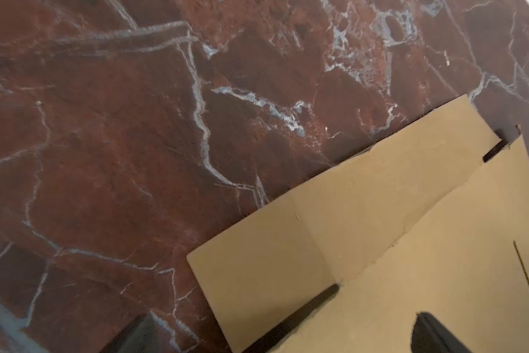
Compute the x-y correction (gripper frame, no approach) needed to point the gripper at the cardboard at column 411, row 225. 7.5 centimeters to the right, then 2.4 centimeters down.
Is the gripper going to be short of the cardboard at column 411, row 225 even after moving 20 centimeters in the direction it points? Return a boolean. False
